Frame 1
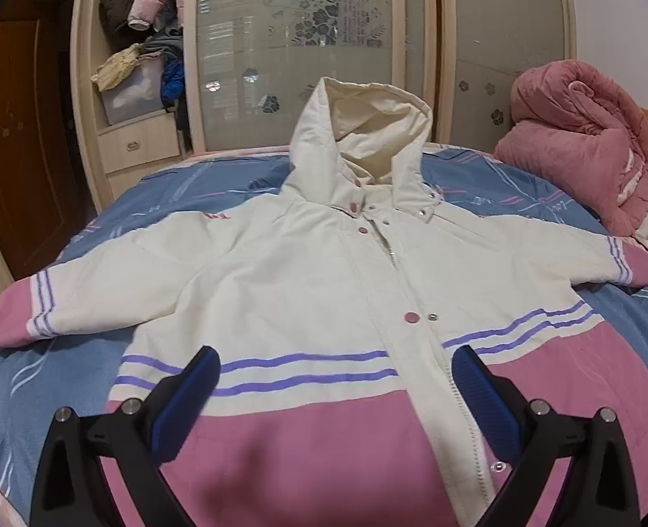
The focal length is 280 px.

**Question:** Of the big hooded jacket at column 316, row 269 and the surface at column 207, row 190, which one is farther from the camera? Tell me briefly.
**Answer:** Probably the surface at column 207, row 190.

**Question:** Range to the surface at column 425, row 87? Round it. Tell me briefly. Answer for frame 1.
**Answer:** It's about 37 in away.

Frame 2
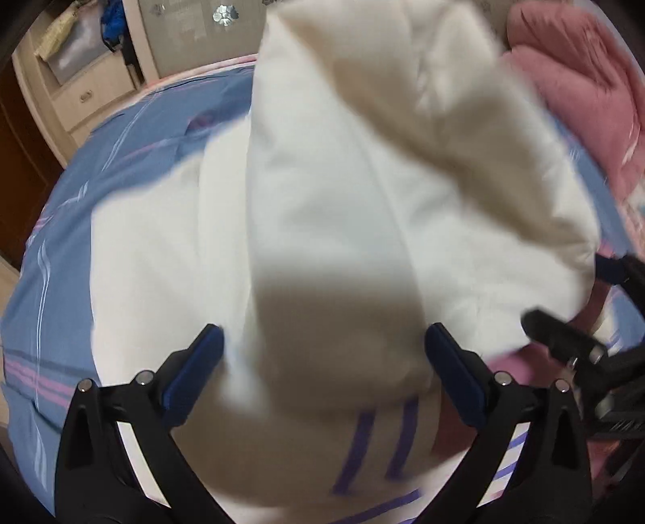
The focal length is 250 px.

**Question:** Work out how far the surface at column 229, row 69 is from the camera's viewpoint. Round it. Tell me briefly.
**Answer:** Close to 19 in.

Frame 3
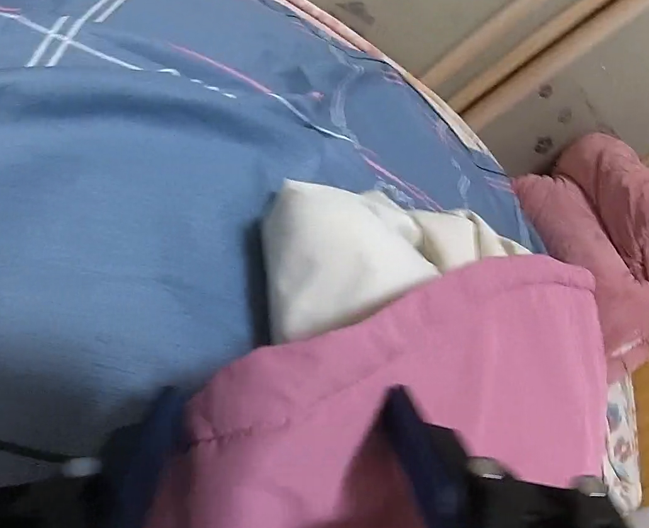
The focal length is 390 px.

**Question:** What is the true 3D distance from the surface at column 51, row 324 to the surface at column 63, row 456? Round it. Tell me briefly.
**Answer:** I get 2 in.

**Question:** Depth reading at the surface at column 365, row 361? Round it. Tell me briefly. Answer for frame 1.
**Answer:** Roughly 8 in from the viewpoint.

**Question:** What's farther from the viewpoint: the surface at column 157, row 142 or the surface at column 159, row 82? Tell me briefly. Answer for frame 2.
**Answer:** It would be the surface at column 159, row 82.

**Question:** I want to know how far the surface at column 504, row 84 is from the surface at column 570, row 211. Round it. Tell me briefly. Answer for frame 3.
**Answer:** 16 in or so.

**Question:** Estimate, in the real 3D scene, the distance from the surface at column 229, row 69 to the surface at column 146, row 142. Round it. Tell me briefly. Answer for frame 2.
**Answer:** The distance is about 14 in.

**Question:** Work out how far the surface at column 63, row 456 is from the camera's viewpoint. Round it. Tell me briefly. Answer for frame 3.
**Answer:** That's 4 in.

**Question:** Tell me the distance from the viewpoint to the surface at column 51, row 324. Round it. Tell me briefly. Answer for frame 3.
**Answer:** It's 5 in away.

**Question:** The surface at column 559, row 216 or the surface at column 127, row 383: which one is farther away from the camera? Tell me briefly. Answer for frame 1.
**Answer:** The surface at column 559, row 216, it's more distant.

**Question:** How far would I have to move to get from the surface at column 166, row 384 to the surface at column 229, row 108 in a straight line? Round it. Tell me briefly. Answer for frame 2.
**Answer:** They're about 15 in apart.

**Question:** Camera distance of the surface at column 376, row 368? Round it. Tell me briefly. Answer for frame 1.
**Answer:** Roughly 8 in.

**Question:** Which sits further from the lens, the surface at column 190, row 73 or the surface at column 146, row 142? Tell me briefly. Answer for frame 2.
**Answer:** The farther one is the surface at column 190, row 73.

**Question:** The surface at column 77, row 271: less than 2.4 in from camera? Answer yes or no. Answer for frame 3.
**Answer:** No

